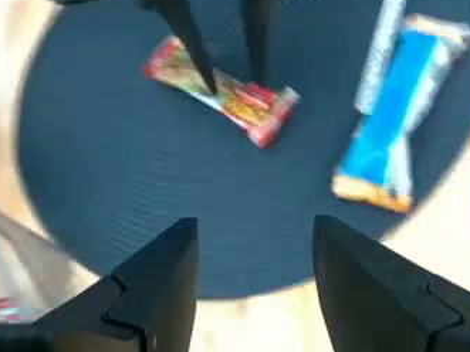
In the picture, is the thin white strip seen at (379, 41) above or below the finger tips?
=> Above.
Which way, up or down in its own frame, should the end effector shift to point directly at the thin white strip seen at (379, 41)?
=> Up.
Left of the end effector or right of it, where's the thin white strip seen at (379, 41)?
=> Right.
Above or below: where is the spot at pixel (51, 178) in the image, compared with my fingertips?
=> Above.
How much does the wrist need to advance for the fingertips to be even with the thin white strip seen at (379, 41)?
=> 0.227m.
